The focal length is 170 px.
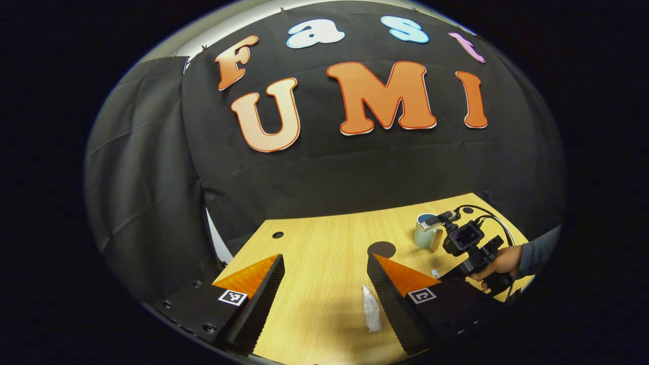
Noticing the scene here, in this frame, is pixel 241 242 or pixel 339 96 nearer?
pixel 339 96

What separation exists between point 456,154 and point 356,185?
0.46 meters

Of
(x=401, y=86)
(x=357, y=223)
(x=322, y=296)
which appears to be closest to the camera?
(x=322, y=296)

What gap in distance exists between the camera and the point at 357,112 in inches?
20.28

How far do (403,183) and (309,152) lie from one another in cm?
39.7

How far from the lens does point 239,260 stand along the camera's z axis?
46.8 centimetres

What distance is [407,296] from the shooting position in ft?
0.21

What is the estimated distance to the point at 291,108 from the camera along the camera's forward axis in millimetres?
548

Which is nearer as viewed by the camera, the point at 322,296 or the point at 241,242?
the point at 322,296

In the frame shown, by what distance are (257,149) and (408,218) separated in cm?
69.5

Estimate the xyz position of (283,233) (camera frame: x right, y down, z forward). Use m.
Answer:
(-0.163, 0.231, 0.627)

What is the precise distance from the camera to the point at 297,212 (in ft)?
2.36

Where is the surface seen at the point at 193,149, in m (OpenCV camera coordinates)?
(-0.754, -0.233, 0.698)

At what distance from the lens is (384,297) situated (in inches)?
3.25

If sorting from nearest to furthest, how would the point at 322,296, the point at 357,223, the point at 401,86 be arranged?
the point at 322,296 < the point at 401,86 < the point at 357,223

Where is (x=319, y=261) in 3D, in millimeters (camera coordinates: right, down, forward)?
(-11, 267, 444)

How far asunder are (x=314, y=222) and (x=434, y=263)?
511mm

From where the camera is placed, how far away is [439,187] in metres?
0.56

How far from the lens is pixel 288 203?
0.71 meters

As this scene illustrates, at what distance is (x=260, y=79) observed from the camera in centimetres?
52.0

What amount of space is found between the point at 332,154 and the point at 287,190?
0.859 feet

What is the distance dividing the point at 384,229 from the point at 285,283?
1.284 feet

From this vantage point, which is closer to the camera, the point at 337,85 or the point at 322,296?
the point at 322,296
